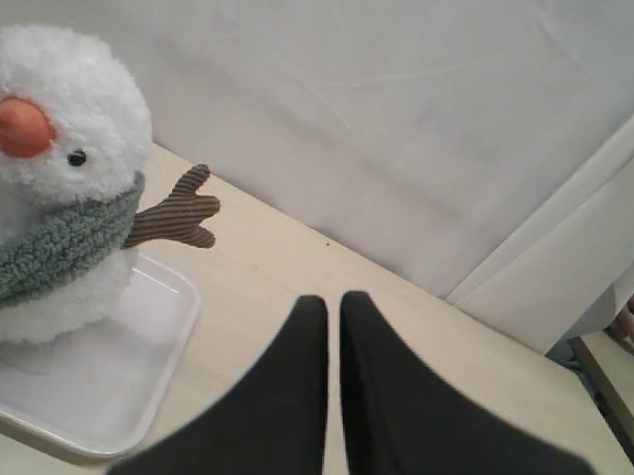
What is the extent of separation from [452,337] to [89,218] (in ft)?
1.800

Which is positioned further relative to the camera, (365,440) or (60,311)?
(60,311)

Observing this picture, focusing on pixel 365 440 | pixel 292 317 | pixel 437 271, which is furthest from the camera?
pixel 437 271

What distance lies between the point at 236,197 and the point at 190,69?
0.556 ft

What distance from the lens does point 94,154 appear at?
277 mm

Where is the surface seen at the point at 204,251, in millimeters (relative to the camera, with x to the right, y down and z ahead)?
(-115, 15, 556)

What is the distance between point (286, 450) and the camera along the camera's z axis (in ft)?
0.197

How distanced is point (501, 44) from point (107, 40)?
466 mm

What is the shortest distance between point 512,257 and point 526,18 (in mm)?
315

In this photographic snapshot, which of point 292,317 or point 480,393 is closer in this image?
point 292,317

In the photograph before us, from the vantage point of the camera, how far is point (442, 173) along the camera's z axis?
0.715 metres

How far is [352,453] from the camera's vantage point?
103 millimetres

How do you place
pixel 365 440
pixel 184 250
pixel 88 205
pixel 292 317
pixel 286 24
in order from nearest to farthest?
pixel 365 440 → pixel 292 317 → pixel 88 205 → pixel 184 250 → pixel 286 24

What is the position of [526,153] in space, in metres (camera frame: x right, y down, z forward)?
(0.268, -0.108, 0.696)

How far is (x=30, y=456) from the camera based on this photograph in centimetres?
29.8

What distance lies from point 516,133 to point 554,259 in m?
0.186

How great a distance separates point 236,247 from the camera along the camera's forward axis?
0.602 metres

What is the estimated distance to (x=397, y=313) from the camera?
0.693 m

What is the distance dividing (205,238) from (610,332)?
1.114 m

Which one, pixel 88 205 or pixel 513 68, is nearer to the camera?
pixel 88 205

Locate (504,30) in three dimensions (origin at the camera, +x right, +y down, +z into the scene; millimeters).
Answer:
(215, -239, 619)

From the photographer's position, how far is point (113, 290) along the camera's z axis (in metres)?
0.340

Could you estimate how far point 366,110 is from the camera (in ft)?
2.217
